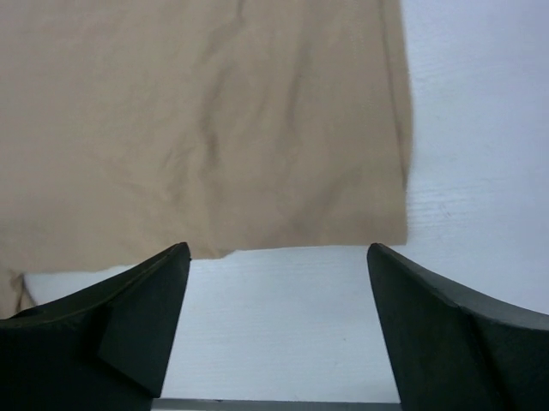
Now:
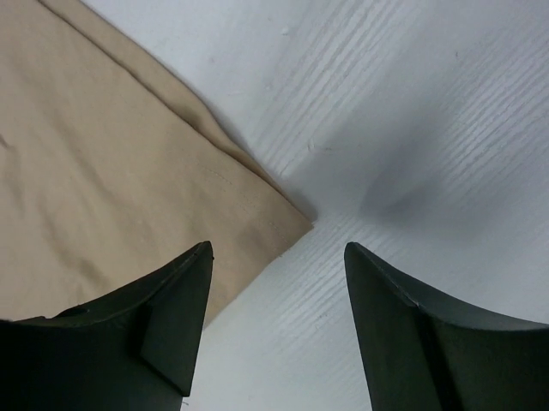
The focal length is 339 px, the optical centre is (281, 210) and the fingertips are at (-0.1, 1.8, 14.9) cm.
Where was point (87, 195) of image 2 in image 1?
[271, 102]
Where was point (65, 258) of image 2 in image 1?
[205, 122]
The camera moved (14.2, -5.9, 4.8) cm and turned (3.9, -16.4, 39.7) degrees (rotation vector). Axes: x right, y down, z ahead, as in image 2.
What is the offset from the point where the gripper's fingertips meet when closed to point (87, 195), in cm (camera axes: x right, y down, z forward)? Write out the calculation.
In image 1: (271, 102)
Lens distortion: small
Without the rotation = (271, 102) rotated by (-3.9, 16.4, -39.7) degrees = (302, 124)
Parallax in x = 302 − 87 = 215 px
Pixels from centre = 302 − 281 = 21 px
Depth = (focal length × move right − pixels from centre × move ahead) / parallax = (339 × 14.2 − 21 × 4.8) / 215 = (4813.8 − 100.8) / 215 = 4713 / 215 = 21.9 cm
Right of the camera ≈ -12.7 cm
Down from the camera ≈ -1.0 cm
Offset = (right, down, depth) − fingertips = (-12.7, -1.0, 21.9) − (-0.1, 1.8, 14.9) = (-12.6, -2.8, 7.0) cm
Is that point where the fingertips would close? no
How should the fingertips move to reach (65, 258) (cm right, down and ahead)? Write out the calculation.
In image 1: (205, 122)
Lens distortion: small
Without the rotation = (205, 122) rotated by (-3.9, 16.4, -39.7) degrees = (267, 181)
Parallax in x = 267 − 65 = 202 px
Pixels from centre = 267 − 281 = -14 px
Depth = (focal length × move right − pixels from centre × move ahead) / parallax = (339 × 14.2 − (-14) × 4.8) / 202 = (4813.8 − (-67.2)) / 202 = 4881 / 202 = 24.2 cm
Right of the camera ≈ -15.6 cm
Down from the camera ≈ 3.4 cm
Offset = (right, down, depth) − fingertips = (-15.6, 3.4, 24.2) − (-0.1, 1.8, 14.9) = (-15.5, 1.6, 9.3) cm
Is that point where the fingertips would close? no
